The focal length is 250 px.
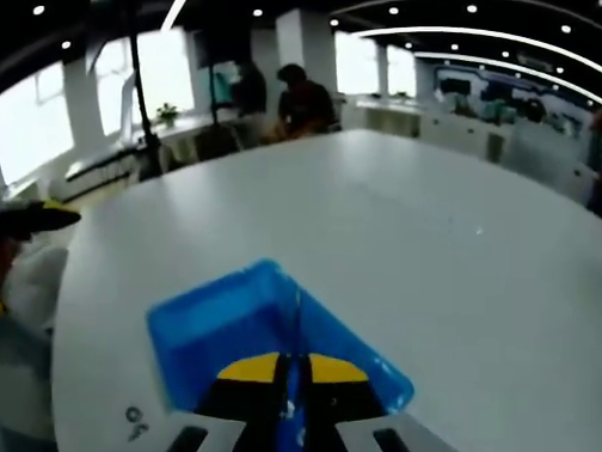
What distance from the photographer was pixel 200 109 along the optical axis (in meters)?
3.602

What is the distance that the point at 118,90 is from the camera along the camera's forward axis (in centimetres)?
271.3

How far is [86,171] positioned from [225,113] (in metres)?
1.861

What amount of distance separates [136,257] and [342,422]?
1.252 feet

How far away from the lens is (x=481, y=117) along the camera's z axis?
3.511 m

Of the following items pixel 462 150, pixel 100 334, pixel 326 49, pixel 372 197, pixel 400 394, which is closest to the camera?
pixel 400 394

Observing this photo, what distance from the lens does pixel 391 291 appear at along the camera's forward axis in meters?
0.257

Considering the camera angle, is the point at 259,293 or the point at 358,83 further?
the point at 358,83

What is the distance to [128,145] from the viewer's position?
2.177 feet

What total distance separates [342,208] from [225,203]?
220 millimetres

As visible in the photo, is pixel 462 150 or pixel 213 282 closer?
pixel 213 282

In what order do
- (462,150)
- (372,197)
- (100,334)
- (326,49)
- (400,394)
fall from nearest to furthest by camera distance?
(400,394) → (100,334) → (372,197) → (462,150) → (326,49)

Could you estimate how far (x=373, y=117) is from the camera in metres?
2.834

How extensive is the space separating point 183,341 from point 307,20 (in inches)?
164.77

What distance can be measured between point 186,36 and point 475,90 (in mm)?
5346

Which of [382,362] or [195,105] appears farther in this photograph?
[195,105]

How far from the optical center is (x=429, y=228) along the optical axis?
361 mm

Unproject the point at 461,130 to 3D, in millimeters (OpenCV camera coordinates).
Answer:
(1526, -901, 1932)

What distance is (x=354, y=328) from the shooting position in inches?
8.68

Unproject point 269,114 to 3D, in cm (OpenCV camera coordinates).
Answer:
(-30.6, -110.8, 233.0)

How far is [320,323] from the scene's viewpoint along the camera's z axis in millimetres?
178

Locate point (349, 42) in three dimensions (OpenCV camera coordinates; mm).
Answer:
(1009, -3695, 4074)

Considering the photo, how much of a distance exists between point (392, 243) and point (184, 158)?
108.97 inches
